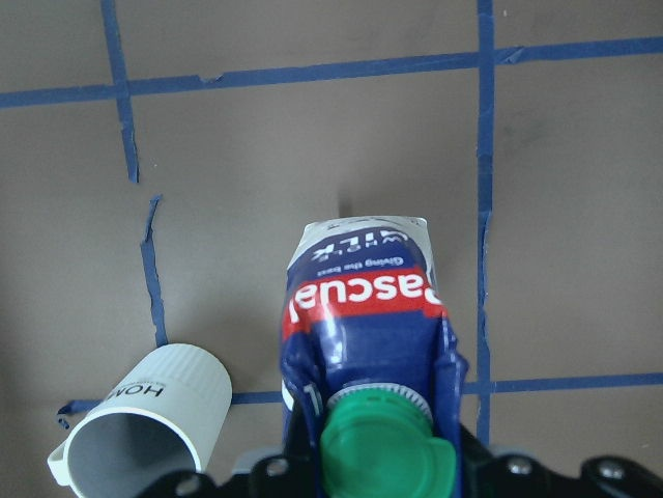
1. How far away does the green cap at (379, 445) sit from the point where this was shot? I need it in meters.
0.127 m
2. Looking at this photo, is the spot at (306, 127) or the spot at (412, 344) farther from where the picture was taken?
The spot at (306, 127)
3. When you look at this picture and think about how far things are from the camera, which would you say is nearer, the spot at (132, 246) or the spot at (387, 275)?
The spot at (387, 275)
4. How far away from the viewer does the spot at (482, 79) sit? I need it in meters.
0.312 m
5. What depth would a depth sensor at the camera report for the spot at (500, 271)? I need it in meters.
0.343 m
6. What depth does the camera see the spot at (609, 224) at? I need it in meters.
0.332 m
